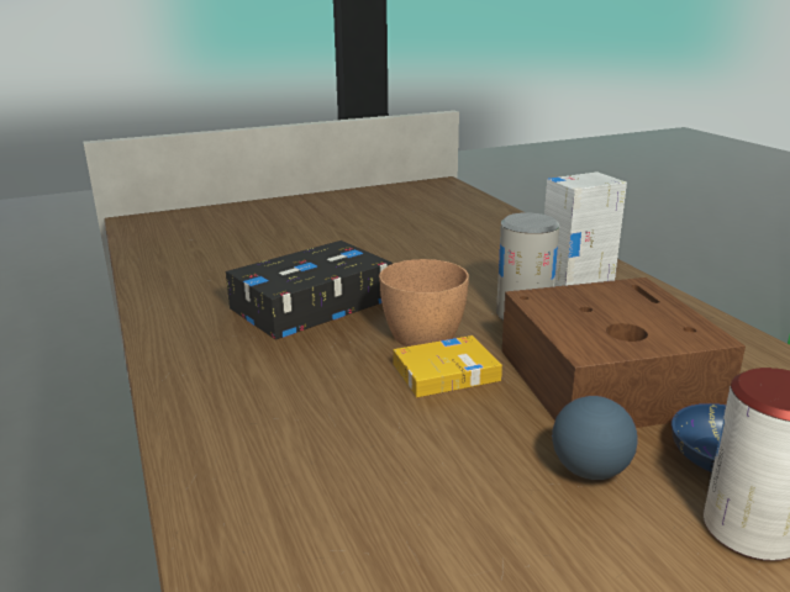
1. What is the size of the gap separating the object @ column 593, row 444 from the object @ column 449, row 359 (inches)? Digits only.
4.8
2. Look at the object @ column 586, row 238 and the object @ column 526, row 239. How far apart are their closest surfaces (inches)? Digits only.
1.9
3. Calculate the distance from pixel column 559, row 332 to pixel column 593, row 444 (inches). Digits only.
5.6
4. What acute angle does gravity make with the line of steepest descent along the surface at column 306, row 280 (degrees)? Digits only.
89
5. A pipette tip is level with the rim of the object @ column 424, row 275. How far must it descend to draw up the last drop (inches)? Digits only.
2.7
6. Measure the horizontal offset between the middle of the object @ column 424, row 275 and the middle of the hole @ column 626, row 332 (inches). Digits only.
9.1
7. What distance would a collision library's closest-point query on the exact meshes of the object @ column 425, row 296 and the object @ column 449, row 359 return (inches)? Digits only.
0.5
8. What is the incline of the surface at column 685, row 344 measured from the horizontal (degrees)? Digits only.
0
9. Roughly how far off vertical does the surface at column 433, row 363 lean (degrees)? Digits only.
90
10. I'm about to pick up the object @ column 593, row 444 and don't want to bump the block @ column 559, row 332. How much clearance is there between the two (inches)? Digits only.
0.5
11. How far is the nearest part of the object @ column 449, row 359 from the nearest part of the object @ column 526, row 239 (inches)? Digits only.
3.1
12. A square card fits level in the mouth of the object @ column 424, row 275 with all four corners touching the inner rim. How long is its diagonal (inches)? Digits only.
3.8
